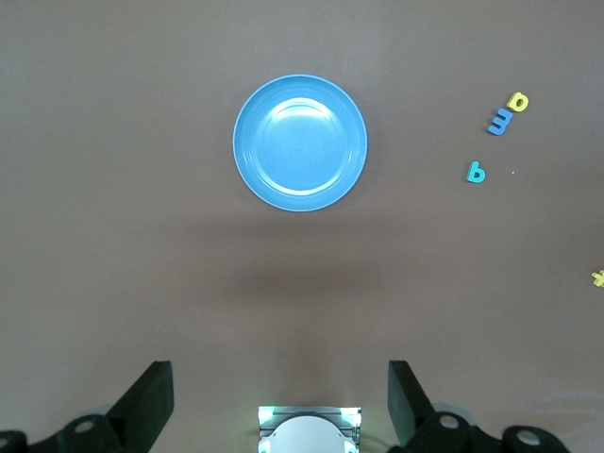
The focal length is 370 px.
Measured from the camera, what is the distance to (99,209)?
582 mm

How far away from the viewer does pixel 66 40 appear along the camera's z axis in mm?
518

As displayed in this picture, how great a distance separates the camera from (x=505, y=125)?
55.0 cm

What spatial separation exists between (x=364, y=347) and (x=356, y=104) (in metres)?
0.413

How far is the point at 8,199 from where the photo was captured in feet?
1.892

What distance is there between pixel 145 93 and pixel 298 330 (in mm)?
452

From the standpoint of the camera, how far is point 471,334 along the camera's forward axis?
64.7 centimetres

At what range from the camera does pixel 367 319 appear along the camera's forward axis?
0.637 m

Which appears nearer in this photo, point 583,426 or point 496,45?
point 496,45

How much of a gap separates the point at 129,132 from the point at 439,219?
1.651 ft

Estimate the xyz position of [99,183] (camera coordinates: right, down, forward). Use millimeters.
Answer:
(-323, -74, 572)

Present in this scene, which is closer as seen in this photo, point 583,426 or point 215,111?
point 215,111

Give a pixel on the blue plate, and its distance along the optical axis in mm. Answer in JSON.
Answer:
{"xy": [300, 142], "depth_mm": 553}

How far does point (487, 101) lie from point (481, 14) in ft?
0.392

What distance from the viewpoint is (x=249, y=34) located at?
1.704 ft

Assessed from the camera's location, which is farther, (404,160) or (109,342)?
(109,342)

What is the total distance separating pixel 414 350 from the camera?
0.653 m

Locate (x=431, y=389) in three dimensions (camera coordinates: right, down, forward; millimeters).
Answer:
(235, 295, 675)
